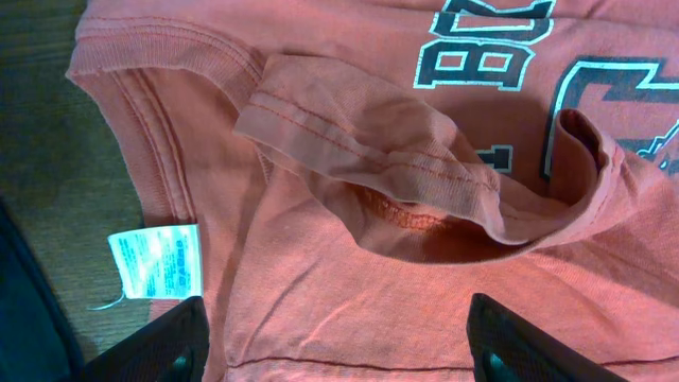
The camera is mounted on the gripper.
To reach the white label, which way would the T-shirt located at (411,152) need to slide across the image, right or left? Answer: left
In image coordinates, must the T-shirt located at (411,152) move up or down to reach the white label? Answer: down
